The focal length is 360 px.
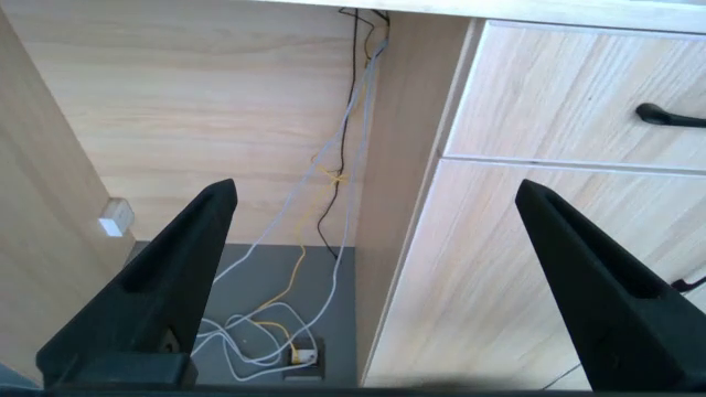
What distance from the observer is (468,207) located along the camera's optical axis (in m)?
0.390

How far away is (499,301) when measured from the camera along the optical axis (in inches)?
21.18

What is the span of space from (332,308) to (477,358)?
503 mm

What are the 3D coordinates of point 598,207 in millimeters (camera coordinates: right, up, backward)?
(254, 8, -392)

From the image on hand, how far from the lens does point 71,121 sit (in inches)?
35.03

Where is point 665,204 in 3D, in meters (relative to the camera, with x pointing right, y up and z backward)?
(0.319, 0.012, -0.388)

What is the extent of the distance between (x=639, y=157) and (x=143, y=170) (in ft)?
3.457

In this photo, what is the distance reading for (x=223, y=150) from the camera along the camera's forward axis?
0.949 m

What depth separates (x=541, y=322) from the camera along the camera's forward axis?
58.4 cm

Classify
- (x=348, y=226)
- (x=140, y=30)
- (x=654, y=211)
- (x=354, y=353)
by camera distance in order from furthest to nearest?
(x=348, y=226)
(x=354, y=353)
(x=140, y=30)
(x=654, y=211)

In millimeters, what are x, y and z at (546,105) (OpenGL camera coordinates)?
(154, 88, -300)

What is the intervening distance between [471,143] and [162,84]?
2.455ft

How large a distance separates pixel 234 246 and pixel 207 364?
0.361 meters

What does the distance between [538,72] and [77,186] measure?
3.407 ft

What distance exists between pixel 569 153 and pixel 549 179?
0.031m

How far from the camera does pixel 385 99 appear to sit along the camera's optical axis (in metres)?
0.650

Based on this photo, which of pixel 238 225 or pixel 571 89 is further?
pixel 238 225

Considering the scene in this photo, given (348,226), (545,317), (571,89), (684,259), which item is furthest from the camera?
(348,226)

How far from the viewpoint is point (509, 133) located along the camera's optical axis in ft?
1.052

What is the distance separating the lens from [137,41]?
749 mm

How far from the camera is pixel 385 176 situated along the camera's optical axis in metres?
0.631

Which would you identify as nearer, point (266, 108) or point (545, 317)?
point (545, 317)
